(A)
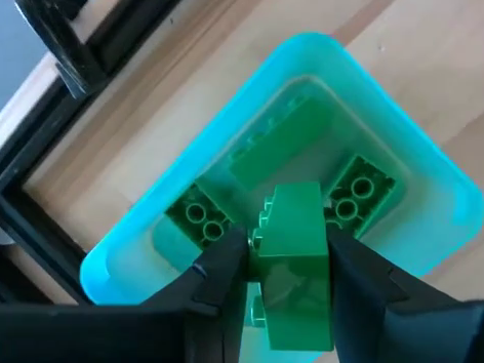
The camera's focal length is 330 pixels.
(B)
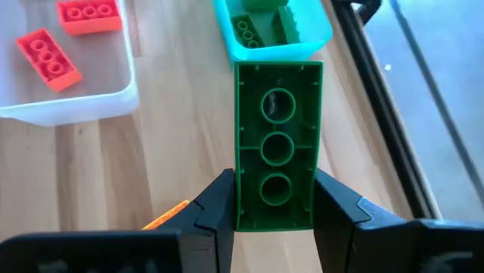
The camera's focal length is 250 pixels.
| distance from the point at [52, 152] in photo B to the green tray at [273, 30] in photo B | 315 millimeters |
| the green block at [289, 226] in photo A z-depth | 99 millimeters |
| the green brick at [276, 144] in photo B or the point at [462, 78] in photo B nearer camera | The green brick at [276, 144] in photo B |
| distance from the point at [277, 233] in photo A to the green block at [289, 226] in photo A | 5 millimeters |
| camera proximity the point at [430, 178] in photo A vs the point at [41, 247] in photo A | The point at [430, 178] in photo A |
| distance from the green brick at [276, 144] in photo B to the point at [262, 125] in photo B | 10 millimeters |
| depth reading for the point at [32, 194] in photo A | 259 millimeters |
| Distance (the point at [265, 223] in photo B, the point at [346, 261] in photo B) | 35 millimeters |
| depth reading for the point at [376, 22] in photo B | 1658 millimeters |
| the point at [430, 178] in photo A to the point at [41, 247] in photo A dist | 272 millimeters |
